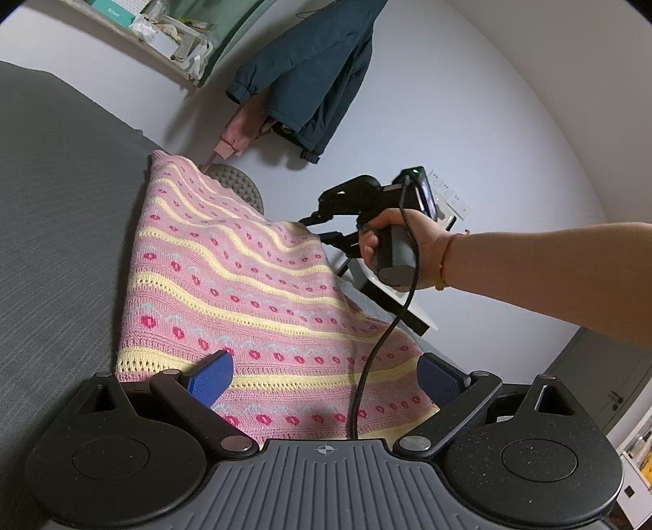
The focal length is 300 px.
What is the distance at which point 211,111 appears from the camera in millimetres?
1194

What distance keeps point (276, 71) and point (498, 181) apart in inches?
52.29

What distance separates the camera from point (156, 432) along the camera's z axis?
0.061 m

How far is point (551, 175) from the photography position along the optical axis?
1.455 metres

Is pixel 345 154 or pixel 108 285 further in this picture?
pixel 345 154

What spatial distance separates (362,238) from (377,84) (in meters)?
1.327

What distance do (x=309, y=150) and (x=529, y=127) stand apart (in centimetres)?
133.0

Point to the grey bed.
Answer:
[61,204]

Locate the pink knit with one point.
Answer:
[245,281]

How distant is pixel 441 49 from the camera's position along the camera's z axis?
1.173 m

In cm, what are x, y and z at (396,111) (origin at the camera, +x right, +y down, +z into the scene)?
(34.8, -86.2, 132.3)

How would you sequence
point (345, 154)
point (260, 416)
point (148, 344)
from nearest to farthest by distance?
point (148, 344) → point (260, 416) → point (345, 154)

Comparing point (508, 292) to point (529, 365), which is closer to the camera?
point (508, 292)

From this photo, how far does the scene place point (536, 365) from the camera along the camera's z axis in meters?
1.991

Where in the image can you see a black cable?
(378, 346)

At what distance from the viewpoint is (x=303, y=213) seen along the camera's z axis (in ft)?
4.938

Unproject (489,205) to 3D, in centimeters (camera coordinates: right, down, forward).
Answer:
(93.1, -45.2, 152.9)

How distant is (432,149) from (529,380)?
1990mm

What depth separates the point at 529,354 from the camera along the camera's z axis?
6.353 ft

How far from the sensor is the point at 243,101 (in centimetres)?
83.6
